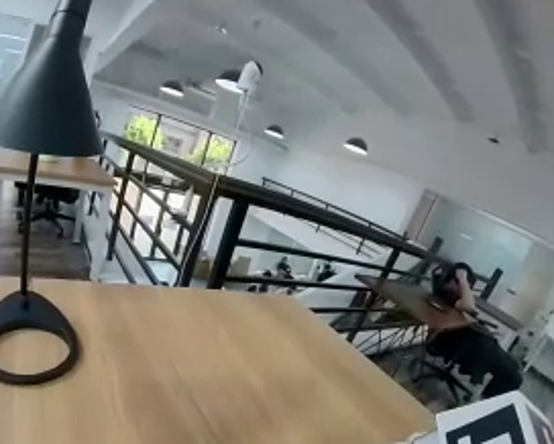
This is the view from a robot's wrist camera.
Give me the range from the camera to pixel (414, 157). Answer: 5.67 metres
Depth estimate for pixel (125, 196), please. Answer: 2.10 metres
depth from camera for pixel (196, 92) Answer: 6.29 metres
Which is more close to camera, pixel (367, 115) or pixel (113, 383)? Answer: pixel (113, 383)
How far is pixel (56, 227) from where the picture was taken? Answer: 2.62 metres
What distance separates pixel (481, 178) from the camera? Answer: 5.02 metres
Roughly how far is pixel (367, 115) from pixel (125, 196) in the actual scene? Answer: 5.27 metres
